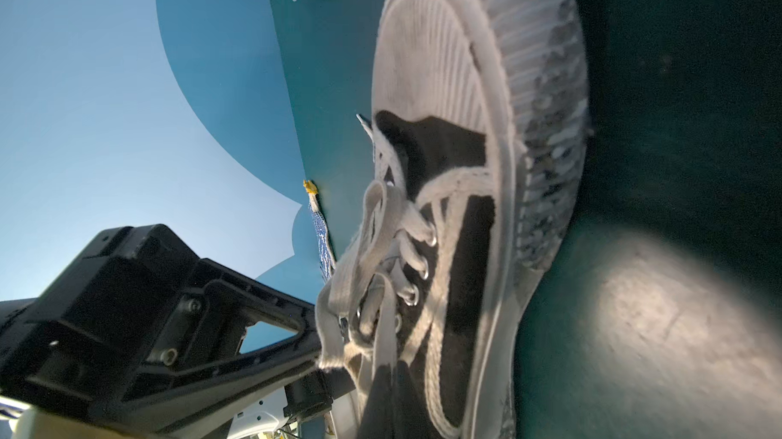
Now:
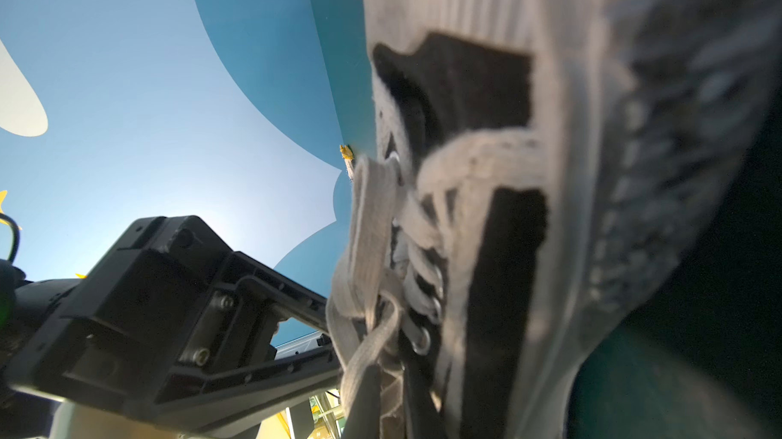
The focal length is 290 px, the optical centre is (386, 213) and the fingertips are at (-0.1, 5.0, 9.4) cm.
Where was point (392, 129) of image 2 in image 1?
[390, 165]
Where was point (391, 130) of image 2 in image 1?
[389, 166]
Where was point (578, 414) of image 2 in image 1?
[520, 372]
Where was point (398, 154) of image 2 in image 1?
[393, 182]
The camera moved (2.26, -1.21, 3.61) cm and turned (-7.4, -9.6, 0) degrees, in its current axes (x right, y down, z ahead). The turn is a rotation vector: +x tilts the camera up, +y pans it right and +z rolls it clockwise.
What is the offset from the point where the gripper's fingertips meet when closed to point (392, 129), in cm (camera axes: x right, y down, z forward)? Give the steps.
In image 1: (390, 165)
Lens distortion: small
With the camera's turn undone = (390, 165) rotated by (7.4, 9.6, 0) degrees = (440, 124)
Parallax in x = 440 - 392 = 48 px
Pixels from centre = 440 - 386 = 54 px
Depth = (focal length * move right - pixels from centre * move ahead) / parallax = (290 * 2.26 - 54 * 3.61) / 48 = (655.4 - 194.94) / 48 = 460.46 / 48 = 9.6 cm
Right of the camera: about 0.2 cm
Down from the camera: about -2.6 cm
From the fingertips = (right, down, depth) - fingertips = (0.2, -2.6, 9.6) - (-0.1, 5.0, 9.4) = (0.3, -7.6, 0.2) cm
Between the fingers? no
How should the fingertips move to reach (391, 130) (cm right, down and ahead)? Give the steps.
In image 1: (389, 166)
Lens distortion: small
With the camera's turn undone = (389, 166) rotated by (7.4, 9.6, 0) degrees = (439, 125)
Parallax in x = 439 - 391 = 48 px
Pixels from centre = 439 - 386 = 53 px
Depth = (focal length * move right - pixels from centre * move ahead) / parallax = (290 * 2.26 - 53 * 3.61) / 48 = (655.4 - 191.33) / 48 = 464.07 / 48 = 9.7 cm
Right of the camera: about 0.2 cm
Down from the camera: about -2.6 cm
From the fingertips = (right, down, depth) - fingertips = (0.2, -2.6, 9.7) - (-0.1, 5.0, 9.4) = (0.3, -7.6, 0.3) cm
Between the fingers? no
